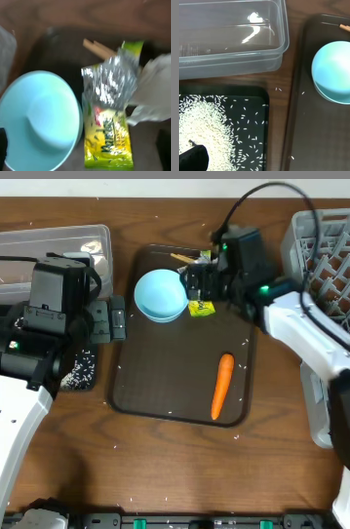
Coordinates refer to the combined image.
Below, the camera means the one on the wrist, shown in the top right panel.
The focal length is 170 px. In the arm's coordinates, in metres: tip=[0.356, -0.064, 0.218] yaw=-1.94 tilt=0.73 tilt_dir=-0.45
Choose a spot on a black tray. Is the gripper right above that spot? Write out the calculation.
Black tray: at (256, 93)
Spot straight below the gripper: (278, 144)
Gap right in the image ≈ -0.047 m
Gap up in the image ≈ 0.096 m
Image right, in the arm's axes = (cos(yaw), sin(yaw)) = (cos(-1.94), sin(-1.94)) = (-0.361, -0.933)
Image up, in the arm's axes = (-sin(yaw), cos(yaw)) = (0.933, -0.361)
Move = gap right × image right + gap up × image up = -0.047 × (-0.361, -0.933) + 0.096 × (0.933, -0.361) = (0.107, 0.009) m
New position = tip + move = (0.356, -0.064) + (0.107, 0.009) = (0.463, -0.055) m
Distance to move = √(0.107² + 0.009²) = 0.107 m
Lined up (within 0.02 m)? 0.107 ≥ 0.02, so no
